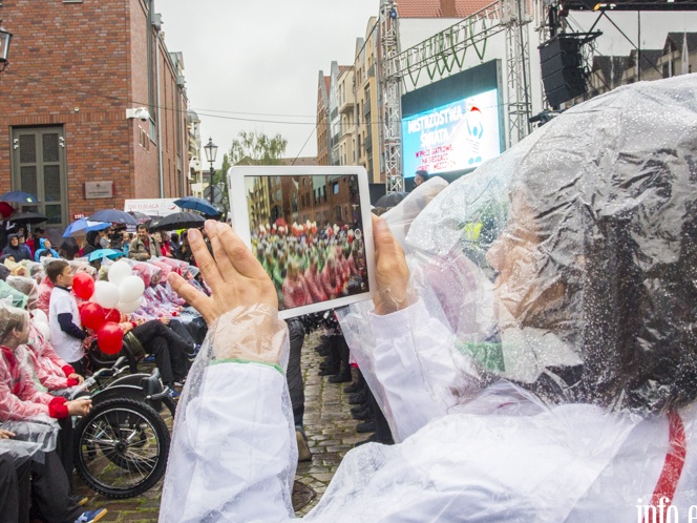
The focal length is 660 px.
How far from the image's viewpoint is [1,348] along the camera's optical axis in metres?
4.27

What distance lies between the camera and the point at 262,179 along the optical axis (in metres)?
1.19

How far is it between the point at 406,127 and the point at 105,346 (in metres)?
16.7

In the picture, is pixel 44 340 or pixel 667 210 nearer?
pixel 667 210

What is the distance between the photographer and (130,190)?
1765cm

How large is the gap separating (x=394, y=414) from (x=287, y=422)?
1.74 ft

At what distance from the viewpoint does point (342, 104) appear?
6397cm

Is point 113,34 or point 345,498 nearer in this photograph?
point 345,498

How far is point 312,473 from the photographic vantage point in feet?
16.7

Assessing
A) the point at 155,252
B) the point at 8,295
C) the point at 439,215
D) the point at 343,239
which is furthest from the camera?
the point at 155,252

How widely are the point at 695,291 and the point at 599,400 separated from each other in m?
0.22

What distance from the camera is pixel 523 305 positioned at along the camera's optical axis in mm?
1115

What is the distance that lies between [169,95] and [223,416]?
104 feet

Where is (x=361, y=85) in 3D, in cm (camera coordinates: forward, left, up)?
(5326, -106, 1423)

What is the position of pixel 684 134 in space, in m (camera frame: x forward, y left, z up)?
(1.02, -0.51, 0.19)

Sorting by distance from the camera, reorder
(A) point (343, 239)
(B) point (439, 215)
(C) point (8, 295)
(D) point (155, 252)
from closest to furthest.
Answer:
(A) point (343, 239) → (B) point (439, 215) → (C) point (8, 295) → (D) point (155, 252)

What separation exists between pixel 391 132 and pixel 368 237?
2068cm

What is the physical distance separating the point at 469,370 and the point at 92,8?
1902 centimetres

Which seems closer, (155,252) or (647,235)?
(647,235)

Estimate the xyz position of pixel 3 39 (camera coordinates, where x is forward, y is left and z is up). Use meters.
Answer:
(8.96, 4.78, 3.08)

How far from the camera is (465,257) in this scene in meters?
1.52

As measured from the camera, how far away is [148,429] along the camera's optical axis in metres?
4.84

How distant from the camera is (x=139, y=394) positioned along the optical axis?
5.06 m
